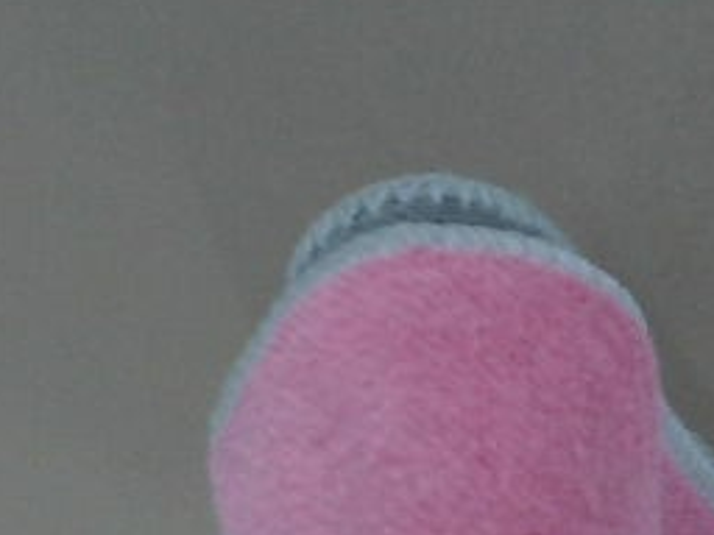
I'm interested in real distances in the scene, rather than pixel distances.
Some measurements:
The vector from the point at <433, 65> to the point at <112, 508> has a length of 10.4 centimetres.
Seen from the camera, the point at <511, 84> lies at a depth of 22.8 centimetres.
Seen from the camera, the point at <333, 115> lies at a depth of 23.4 centimetres.
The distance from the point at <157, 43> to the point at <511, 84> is 6.4 centimetres.
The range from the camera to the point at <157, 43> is 23.9 centimetres.
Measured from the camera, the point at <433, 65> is 23.0 centimetres away.
